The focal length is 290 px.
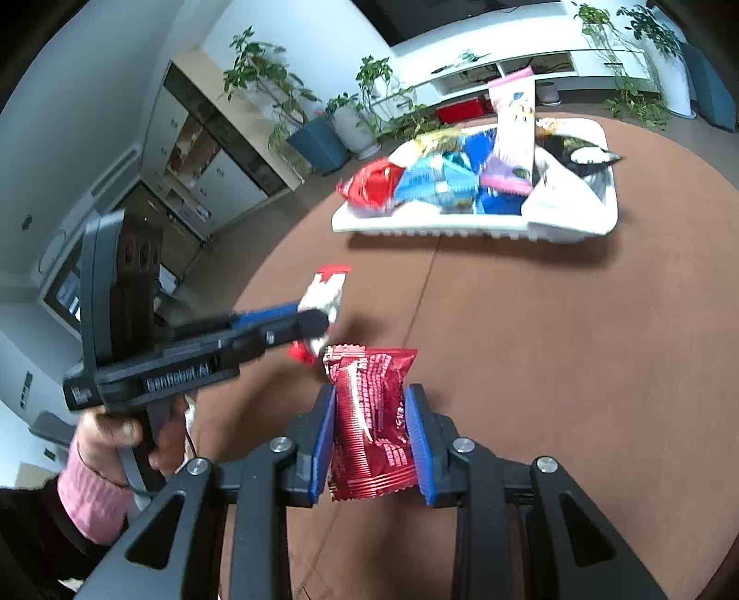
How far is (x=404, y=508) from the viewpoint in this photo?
12.7cm

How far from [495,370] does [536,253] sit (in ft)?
0.31

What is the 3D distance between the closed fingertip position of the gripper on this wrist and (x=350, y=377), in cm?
2.3

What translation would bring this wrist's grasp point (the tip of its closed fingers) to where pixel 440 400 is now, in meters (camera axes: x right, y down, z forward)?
(0.039, 0.008, 0.028)

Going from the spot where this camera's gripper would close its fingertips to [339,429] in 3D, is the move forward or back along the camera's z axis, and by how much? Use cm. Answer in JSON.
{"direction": "back", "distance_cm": 2.4}

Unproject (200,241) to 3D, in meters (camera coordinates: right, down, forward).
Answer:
(-3.137, -1.503, 4.405)

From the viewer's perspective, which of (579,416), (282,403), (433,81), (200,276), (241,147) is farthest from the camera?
(200,276)

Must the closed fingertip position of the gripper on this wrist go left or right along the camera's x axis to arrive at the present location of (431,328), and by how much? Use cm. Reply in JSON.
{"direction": "right", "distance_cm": 4.0}

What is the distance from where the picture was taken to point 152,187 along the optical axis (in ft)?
11.98

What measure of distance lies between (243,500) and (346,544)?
0.12m

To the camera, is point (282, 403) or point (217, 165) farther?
point (217, 165)

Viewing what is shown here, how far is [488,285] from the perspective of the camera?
0.18 meters

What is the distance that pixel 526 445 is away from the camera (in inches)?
4.53

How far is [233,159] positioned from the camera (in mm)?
2702

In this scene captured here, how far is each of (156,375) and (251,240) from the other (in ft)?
9.45

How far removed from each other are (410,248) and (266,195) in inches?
139.53

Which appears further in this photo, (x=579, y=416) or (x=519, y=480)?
(x=579, y=416)

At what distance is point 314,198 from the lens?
7.221 feet

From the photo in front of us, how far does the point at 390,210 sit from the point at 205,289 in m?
3.04

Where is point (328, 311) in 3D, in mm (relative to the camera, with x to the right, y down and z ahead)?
(-25, -7, 168)

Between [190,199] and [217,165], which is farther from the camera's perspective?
[190,199]

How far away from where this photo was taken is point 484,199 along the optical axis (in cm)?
18.1

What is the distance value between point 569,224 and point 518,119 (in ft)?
0.29

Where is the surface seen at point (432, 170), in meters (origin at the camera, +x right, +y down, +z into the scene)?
(0.052, -0.128, 0.210)

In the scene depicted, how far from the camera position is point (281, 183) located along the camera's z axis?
2.88m

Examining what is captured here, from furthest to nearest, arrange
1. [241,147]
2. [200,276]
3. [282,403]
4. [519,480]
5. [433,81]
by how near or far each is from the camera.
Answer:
[200,276] > [241,147] > [433,81] > [282,403] > [519,480]

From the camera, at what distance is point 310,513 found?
15.2cm
